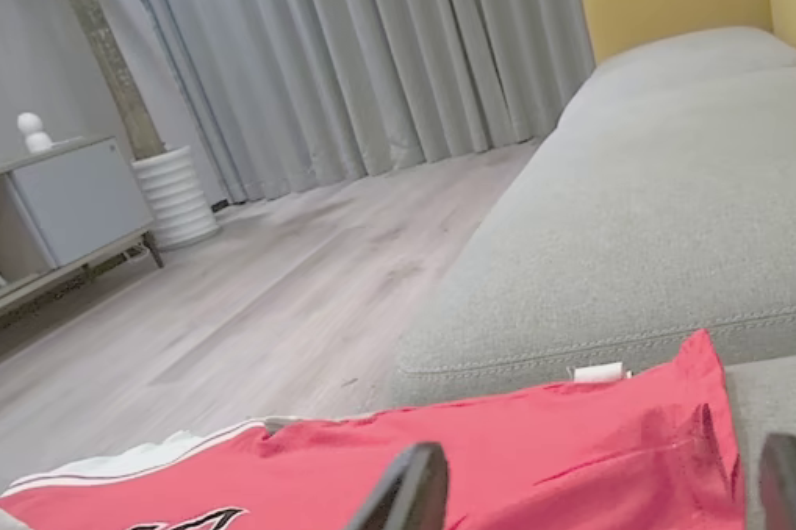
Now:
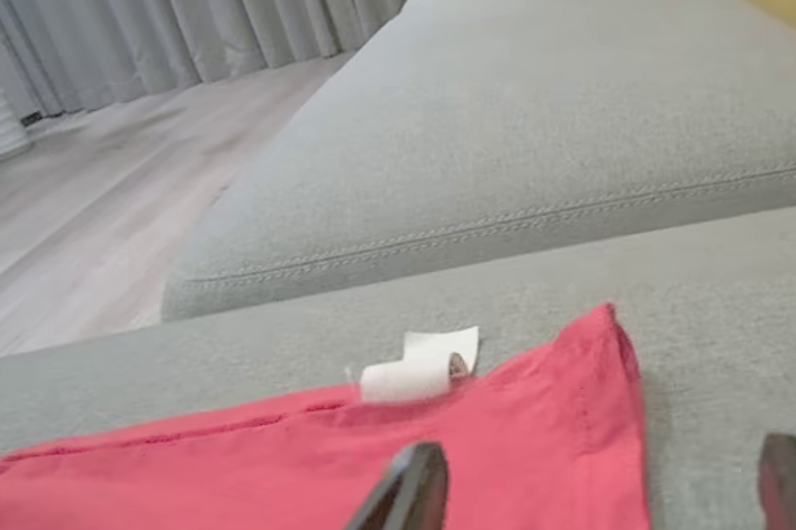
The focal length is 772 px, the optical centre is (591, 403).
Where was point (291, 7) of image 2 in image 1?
[450, 107]
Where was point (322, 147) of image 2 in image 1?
[523, 256]
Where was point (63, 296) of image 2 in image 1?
[251, 367]
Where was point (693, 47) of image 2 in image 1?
out of view
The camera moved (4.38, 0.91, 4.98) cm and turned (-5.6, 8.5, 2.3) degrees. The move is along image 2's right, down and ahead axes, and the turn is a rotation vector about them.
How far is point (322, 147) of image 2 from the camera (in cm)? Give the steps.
Match in image 1: (523, 256)
Lens distortion: small
With the camera's turn undone = (523, 256) rotated by (5.6, -8.5, -2.3) degrees = (394, 176)
Disparity in x = 394 − 322 = 72 px
Pixels from centre = 394 − 591 = -197 px
Depth = (focal length × move right − pixels from centre × move ahead) ÷ disparity = (772 × 4.38 − (-197) × 4.98) ÷ 72 = (3381.36 − (-981.06)) ÷ 72 = 4362.42 ÷ 72 = 60.6 cm
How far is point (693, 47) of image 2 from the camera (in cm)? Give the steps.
Match in image 1: out of view, so can't triangulate
Depth ≈ 64.6 cm
